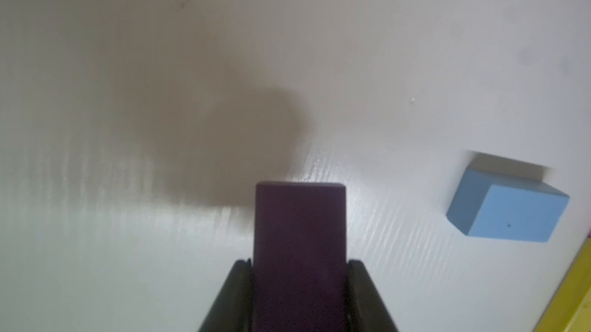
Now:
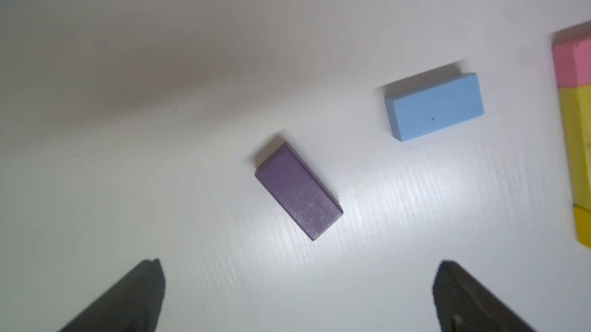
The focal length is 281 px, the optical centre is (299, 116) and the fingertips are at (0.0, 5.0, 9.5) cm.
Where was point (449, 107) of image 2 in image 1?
[527, 218]
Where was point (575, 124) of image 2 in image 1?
[584, 281]
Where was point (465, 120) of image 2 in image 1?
[527, 241]
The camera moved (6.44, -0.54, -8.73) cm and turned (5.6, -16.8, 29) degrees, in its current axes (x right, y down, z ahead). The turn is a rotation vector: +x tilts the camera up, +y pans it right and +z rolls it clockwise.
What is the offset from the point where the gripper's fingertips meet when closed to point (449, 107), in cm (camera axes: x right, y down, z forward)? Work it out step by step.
In image 1: (527, 218)
Lens distortion: small
Without the rotation = (527, 218) rotated by (-5.6, 16.8, -29) degrees = (766, 91)
Shift in x = 766 - 449 = 317 px
Pixels from centre = 766 - 299 = 467 px
Depth = (focal length · move right - pixels from centre · move ahead) / shift = (281 · 6.44 - 467 · (-8.73)) / 317 = (1809.64 - (-4076.91)) / 317 = 5886.55 / 317 = 18.6 cm
Right of the camera = (x - centre x) · depth / focal length = (449 - 299) · 18.6 / 281 = 9.9 cm
Down from the camera = (y - centre y) · depth / focal length = (107 - 116) · 18.6 / 281 = -0.6 cm
From the fingertips = (right, down, depth) - fingertips = (9.9, -0.6, 18.6) - (0.0, 5.0, 9.5) = (9.9, -5.6, 9.1) cm
Would closing now pinch that exact spot? no
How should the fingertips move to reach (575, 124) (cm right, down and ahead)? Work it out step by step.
In image 1: (584, 281)
Lens distortion: small
Without the rotation = (584, 281) rotated by (-5.6, 16.8, -29) degrees = (962, 132)
Shift in x = 962 - 575 = 387 px
Pixels from centre = 962 - 299 = 663 px
Depth = (focal length · move right - pixels from centre · move ahead) / shift = (281 · 6.44 - 663 · (-8.73)) / 387 = (1809.64 - (-5787.99)) / 387 = 7597.63 / 387 = 19.6 cm
Right of the camera = (x - centre x) · depth / focal length = (575 - 299) · 19.6 / 281 = 19.3 cm
Down from the camera = (y - centre y) · depth / focal length = (124 - 116) · 19.6 / 281 = 0.6 cm
From the fingertips = (right, down, depth) - fingertips = (19.3, 0.6, 19.6) - (0.0, 5.0, 9.5) = (19.3, -4.4, 10.1) cm
Would closing now pinch that exact spot? no
